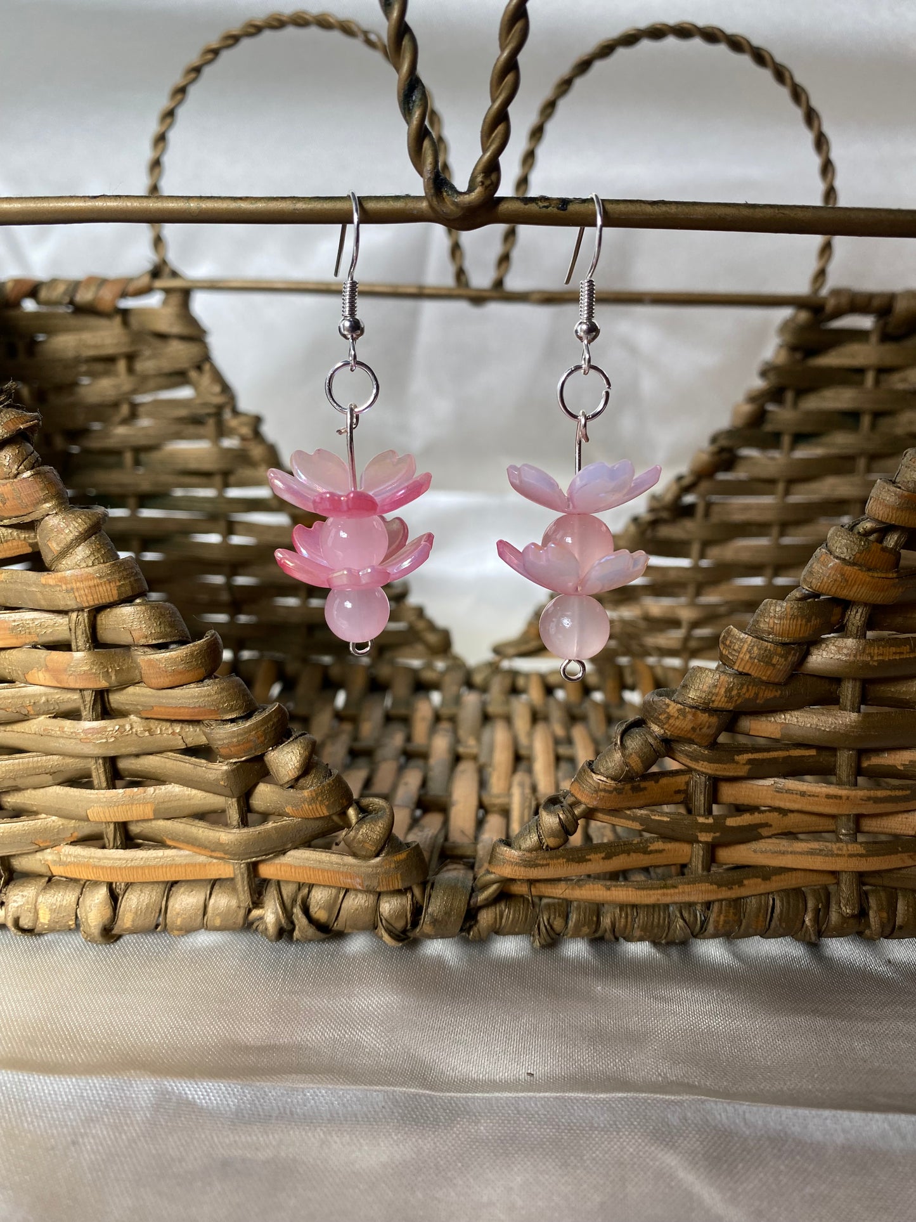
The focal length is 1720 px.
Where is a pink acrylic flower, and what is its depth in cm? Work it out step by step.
Position in the image: (337, 490)
Edges: (270, 484), (429, 484)
Apparent size = 429 - 270 = 159 px
Physical size ~ 2.1 cm
Distance from the camera = focal length * physical size / apparent size = 1720 * 2.1 / 159 = 22.7 cm
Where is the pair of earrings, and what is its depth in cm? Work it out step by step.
Position in the image: (396, 482)
Edges: (271, 485), (652, 485)
Apparent size = 652 - 271 = 381 px
Physical size ~ 5.1 cm
Distance from the camera = focal length * physical size / apparent size = 1720 * 5.1 / 381 = 23.0 cm
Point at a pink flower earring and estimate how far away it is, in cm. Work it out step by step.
Position in the image: (577, 529)
Edges: (573, 680), (595, 196)
Apparent size = sqrt((595 - 573)**2 + (680 - 196)**2) = 484 px
Physical size ~ 6.5 cm
Distance from the camera = focal length * physical size / apparent size = 1720 * 6.5 / 484 = 23.1 cm
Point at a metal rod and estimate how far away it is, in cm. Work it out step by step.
Position in the image: (489, 296)
Edges: (151, 286), (821, 301)
Apparent size = sqrt((821 - 151)**2 + (301 - 286)**2) = 670 px
Physical size ~ 12.2 cm
Distance from the camera = focal length * physical size / apparent size = 1720 * 12.2 / 670 = 31.3 cm
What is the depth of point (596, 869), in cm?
22.9
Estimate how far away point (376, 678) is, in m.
0.329
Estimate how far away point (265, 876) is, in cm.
23.1
